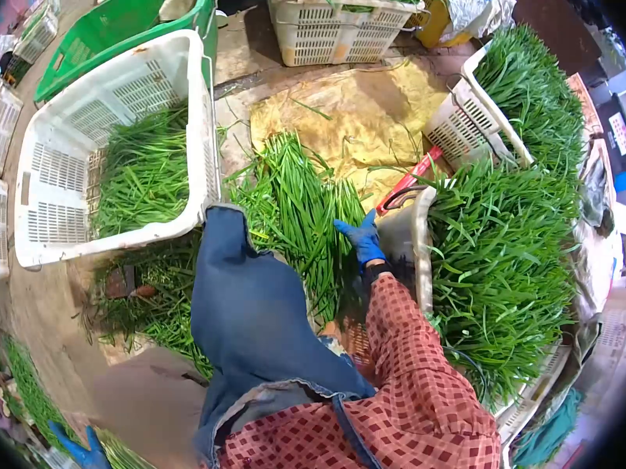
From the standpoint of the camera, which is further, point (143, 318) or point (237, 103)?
point (237, 103)

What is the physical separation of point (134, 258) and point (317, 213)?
1.848ft

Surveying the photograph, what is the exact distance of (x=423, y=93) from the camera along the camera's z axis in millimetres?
785

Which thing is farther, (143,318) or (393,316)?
(143,318)

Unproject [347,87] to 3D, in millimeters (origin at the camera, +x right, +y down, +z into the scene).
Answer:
(131, -523, 737)

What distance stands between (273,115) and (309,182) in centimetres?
23.6

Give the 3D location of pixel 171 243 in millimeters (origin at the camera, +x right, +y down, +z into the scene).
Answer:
(-358, 27, 535)

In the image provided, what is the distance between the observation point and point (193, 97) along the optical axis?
32.8 cm

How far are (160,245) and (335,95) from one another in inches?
28.79

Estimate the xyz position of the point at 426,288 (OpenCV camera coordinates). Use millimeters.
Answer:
(192, 93, 368)

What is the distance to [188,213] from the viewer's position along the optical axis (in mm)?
325

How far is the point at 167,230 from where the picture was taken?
31.8 cm

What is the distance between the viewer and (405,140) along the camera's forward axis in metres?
0.743

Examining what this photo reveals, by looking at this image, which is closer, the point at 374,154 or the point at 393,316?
the point at 393,316

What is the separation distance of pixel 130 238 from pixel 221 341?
229mm

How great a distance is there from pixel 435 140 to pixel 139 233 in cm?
87.2

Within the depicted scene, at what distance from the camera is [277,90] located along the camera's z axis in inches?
27.80

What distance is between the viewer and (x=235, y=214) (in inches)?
15.15

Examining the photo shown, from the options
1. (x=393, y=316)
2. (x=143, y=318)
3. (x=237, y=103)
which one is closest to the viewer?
(x=393, y=316)

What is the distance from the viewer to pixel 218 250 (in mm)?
308

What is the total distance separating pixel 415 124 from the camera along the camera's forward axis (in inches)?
29.73

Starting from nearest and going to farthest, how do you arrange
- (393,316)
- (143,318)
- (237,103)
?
(393,316), (143,318), (237,103)

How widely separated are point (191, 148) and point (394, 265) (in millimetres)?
471
